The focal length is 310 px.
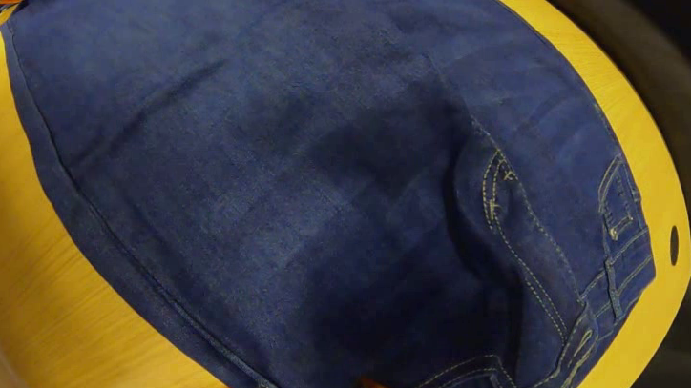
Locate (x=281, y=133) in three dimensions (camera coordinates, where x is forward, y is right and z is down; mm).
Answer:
(132, -27, -31)

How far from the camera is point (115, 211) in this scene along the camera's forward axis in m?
0.11

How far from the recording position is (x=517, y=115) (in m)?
0.16

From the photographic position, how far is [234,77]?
0.13 metres

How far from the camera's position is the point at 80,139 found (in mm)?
112

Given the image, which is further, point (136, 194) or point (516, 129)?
point (516, 129)

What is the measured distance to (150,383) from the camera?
10.0 cm

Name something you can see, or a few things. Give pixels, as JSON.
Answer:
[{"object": "waist", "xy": [570, 357]}]

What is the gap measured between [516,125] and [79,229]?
23.9 centimetres

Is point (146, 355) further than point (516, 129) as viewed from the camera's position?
No

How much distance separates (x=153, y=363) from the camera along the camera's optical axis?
103 millimetres

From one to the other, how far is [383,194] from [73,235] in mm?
152

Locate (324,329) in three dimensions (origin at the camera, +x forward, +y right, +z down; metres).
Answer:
(0.118, -0.008, 0.065)

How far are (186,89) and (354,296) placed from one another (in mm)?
136

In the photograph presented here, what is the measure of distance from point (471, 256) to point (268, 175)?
103 mm

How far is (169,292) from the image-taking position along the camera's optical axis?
0.11 meters

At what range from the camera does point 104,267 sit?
0.10m
